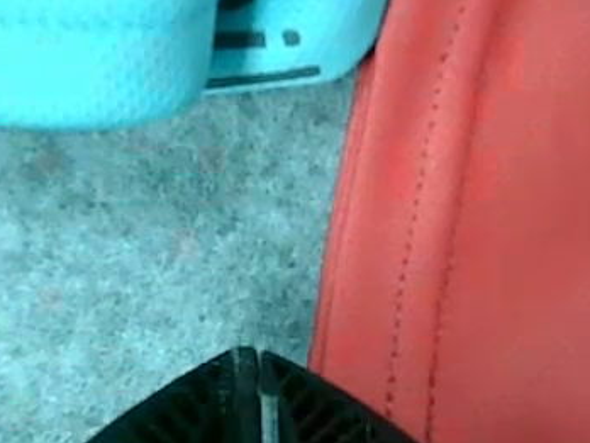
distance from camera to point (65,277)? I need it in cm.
12.9

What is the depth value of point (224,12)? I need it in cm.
10.9

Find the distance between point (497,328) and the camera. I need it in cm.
12.7

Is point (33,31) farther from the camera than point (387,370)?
No

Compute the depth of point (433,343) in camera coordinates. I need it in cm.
12.6

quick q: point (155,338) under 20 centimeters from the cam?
Yes

